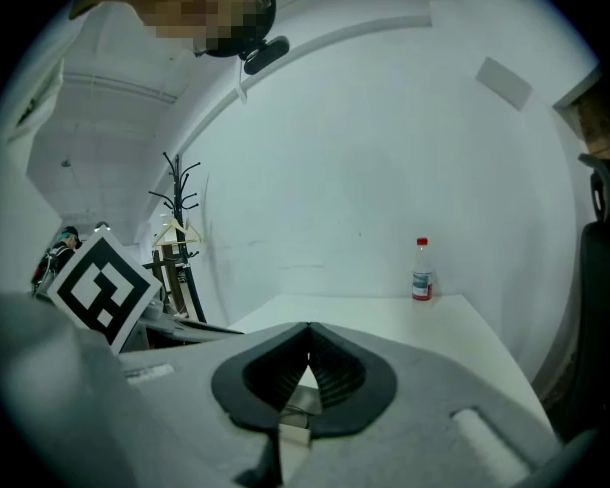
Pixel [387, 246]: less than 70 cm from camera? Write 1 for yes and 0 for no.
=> 1
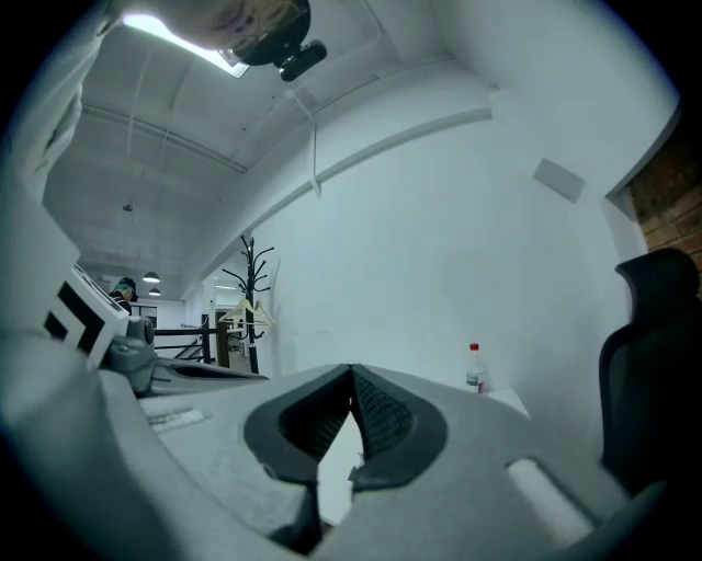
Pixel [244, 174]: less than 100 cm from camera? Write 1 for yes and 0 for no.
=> 0
